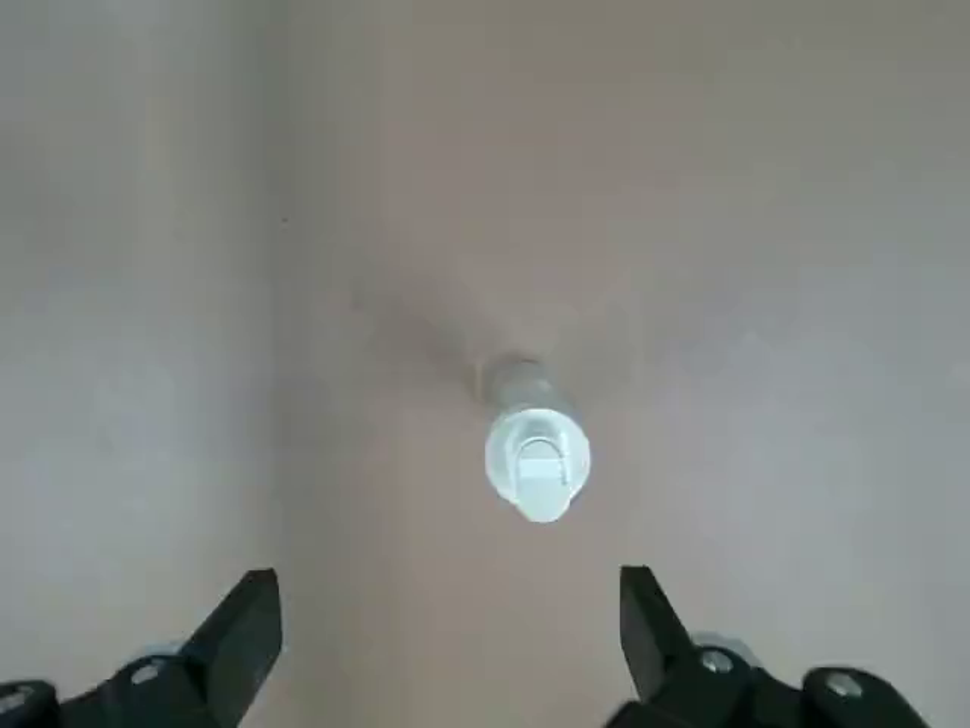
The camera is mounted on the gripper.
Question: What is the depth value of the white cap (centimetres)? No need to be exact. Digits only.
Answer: 31

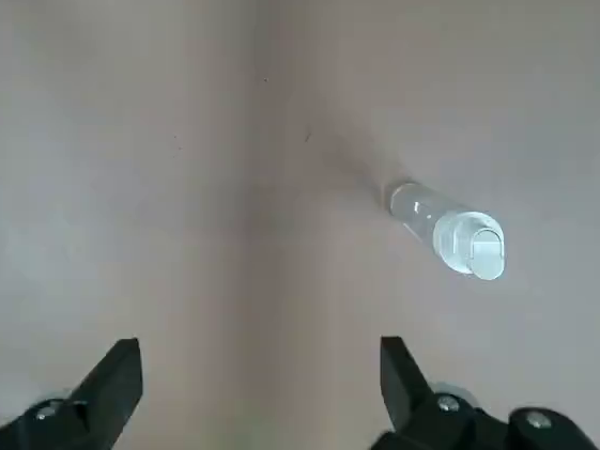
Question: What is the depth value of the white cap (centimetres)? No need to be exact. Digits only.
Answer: 37

